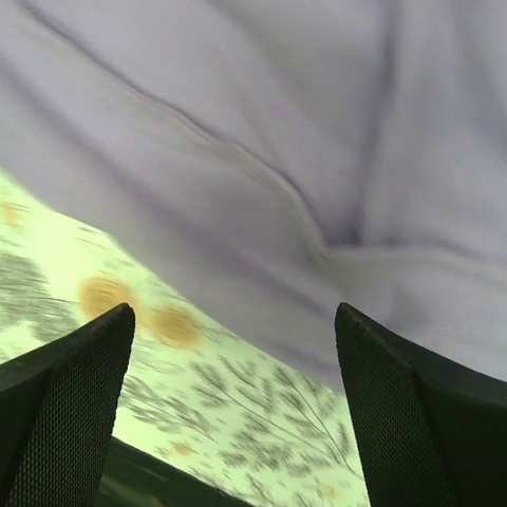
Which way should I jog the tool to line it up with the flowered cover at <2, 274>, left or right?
Left, no doubt.

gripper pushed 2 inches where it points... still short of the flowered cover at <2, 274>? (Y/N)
Y.

